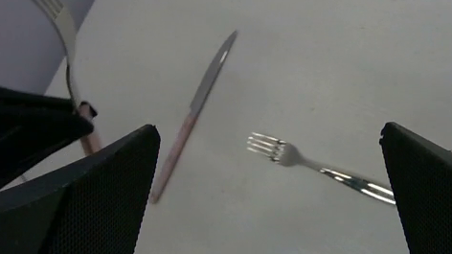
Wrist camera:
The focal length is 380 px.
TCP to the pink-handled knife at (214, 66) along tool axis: 23.4 cm
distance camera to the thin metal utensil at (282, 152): 38.3 cm
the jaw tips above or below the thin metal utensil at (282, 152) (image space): Above
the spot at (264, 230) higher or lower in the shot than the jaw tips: Lower
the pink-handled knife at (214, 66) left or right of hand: Left
